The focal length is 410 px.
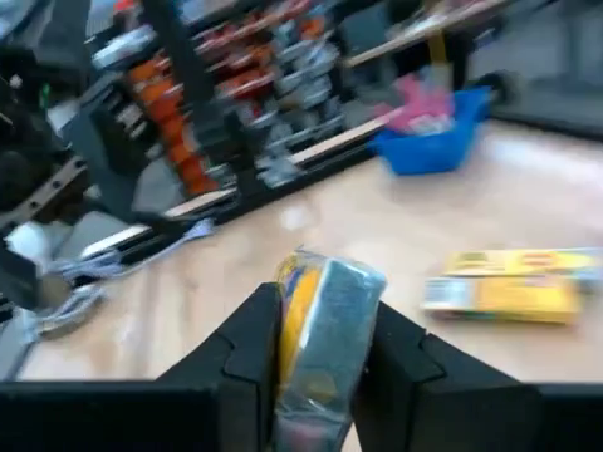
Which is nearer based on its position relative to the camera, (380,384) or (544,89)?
(380,384)

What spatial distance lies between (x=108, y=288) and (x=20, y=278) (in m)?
0.399

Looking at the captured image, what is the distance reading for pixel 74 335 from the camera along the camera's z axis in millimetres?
528

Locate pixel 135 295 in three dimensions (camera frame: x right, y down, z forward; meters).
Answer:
(-0.242, 0.101, 0.568)

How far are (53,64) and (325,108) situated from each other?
213.2 centimetres

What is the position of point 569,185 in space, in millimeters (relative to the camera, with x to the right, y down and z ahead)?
(279, -43, 447)

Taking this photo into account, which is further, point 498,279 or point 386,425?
point 498,279

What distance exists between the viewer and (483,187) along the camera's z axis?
501 millimetres

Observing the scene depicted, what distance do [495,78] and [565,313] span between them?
0.525 m

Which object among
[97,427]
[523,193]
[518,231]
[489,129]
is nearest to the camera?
[97,427]

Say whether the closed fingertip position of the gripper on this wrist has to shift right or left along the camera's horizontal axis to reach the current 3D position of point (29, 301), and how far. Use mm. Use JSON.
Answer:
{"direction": "left", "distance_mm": 175}

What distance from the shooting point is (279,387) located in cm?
7.3

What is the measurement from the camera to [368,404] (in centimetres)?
7.9

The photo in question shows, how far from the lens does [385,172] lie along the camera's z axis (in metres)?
0.637

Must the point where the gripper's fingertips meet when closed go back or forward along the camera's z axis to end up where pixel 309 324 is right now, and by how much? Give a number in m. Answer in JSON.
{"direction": "back", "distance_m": 0.037}

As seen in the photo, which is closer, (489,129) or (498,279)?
(498,279)

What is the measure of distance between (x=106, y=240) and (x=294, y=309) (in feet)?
2.470

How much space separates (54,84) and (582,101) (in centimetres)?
297.5

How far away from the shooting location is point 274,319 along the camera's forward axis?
8.1cm

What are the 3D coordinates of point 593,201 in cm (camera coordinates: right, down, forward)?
(27.7, -2.3, 41.0)

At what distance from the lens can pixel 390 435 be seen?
0.070 meters

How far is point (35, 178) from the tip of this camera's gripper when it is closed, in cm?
22.4

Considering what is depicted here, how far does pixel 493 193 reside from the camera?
1.584 feet

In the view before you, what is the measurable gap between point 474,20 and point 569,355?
2.467 m

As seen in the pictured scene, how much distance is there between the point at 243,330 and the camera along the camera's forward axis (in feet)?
0.243

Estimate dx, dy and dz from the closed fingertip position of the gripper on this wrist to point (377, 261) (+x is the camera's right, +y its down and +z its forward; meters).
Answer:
(0.079, 0.020, 0.335)

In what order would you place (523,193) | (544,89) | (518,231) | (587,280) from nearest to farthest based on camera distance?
(587,280) → (518,231) → (523,193) → (544,89)
